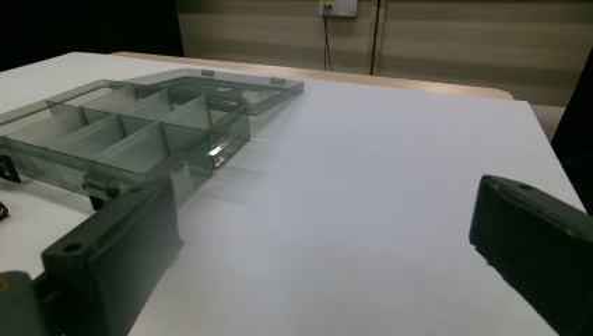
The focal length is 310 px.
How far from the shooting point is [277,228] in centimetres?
20.3

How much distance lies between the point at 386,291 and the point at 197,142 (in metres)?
0.160

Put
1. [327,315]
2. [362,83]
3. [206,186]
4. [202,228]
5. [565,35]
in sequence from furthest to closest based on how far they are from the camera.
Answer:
[565,35], [362,83], [206,186], [202,228], [327,315]

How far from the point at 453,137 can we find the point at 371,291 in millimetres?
197

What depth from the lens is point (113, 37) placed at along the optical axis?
43.20 inches

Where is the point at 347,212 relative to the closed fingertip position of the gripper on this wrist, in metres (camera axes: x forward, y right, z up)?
(0.101, 0.027, -0.025)

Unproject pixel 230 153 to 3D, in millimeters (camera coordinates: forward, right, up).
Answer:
(274, -59, 13)

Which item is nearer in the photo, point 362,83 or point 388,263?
point 388,263

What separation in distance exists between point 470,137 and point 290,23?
1396mm

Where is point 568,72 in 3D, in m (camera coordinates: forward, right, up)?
(1.288, 1.161, 0.407)

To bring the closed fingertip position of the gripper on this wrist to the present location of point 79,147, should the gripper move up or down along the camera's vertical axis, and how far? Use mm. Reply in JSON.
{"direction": "up", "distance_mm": 22}

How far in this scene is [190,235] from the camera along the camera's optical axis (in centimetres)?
20.0

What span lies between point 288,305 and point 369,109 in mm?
253

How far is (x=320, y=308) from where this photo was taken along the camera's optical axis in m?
0.156

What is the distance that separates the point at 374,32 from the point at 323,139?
1.320 m

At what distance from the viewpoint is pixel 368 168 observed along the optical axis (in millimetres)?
254

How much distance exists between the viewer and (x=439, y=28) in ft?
4.392

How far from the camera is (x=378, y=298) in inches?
6.28

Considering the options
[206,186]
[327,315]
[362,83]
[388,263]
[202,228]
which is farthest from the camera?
[362,83]

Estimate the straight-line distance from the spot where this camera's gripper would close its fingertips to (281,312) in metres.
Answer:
0.082

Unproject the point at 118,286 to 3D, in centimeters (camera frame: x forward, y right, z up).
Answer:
(6.3, -3.7, -2.5)

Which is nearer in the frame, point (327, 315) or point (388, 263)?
point (327, 315)

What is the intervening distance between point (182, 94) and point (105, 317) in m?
0.277

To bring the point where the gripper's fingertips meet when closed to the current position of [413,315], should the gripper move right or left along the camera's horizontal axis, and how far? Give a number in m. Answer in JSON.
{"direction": "right", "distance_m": 0.050}

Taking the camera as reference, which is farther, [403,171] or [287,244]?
[403,171]

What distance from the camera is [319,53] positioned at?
153.7cm

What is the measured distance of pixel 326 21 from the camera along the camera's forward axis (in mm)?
1450
